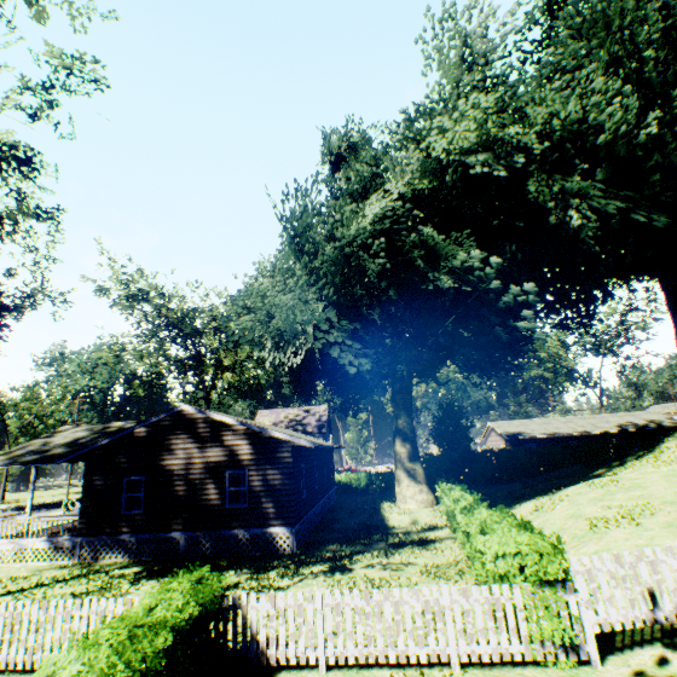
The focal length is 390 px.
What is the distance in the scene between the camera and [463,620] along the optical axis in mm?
9474

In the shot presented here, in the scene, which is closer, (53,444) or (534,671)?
(534,671)

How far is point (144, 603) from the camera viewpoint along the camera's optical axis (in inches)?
256

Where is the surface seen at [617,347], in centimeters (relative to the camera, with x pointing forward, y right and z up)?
(6552, 4577, -143)

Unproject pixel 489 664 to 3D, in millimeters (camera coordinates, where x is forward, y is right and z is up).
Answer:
(7572, 2859, -6224)

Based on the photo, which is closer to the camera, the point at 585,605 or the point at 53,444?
the point at 585,605

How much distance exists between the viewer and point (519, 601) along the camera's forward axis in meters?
7.60

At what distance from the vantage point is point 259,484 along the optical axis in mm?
17557

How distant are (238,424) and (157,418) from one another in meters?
4.03

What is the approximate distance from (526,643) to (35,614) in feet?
33.0

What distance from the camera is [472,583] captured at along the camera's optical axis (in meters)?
11.8

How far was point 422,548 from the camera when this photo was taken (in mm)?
16186

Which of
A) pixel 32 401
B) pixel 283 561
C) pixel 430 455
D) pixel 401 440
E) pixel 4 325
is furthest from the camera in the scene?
pixel 32 401

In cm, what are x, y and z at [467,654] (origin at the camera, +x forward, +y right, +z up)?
(785, 254, -627)

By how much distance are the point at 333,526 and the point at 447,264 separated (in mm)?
15829

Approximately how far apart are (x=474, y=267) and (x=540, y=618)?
1318 centimetres

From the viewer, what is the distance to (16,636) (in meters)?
8.08

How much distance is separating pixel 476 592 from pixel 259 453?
12069 millimetres

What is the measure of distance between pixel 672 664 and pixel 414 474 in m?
18.3

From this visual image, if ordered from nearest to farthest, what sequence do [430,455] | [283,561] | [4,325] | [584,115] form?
[283,561], [4,325], [584,115], [430,455]

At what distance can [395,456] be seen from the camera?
26175mm

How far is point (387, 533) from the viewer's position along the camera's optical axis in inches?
760
